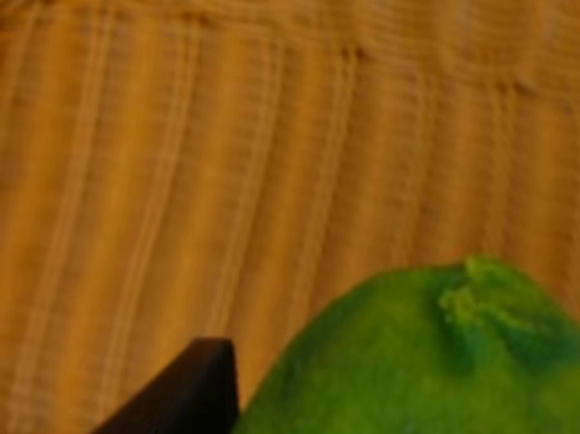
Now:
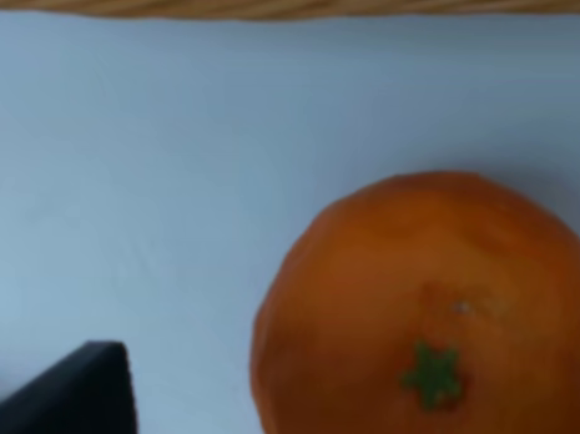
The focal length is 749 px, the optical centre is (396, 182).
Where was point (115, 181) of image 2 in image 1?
out of view
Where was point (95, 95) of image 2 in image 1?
out of view
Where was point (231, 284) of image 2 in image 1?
out of view
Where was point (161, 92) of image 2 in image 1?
out of view
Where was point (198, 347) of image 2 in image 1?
out of view
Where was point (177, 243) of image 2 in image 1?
out of view
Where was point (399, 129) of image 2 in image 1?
out of view
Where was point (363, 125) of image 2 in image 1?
out of view
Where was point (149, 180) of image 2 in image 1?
out of view
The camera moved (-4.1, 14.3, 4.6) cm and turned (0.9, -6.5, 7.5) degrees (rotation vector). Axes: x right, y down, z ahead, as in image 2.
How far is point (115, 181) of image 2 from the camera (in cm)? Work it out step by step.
Match in image 1: out of view, so can't triangulate
Depth by eye: about 20.3 cm
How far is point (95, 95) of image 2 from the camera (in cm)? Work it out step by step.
Match in image 1: out of view, so can't triangulate
Depth by eye: about 20.7 cm
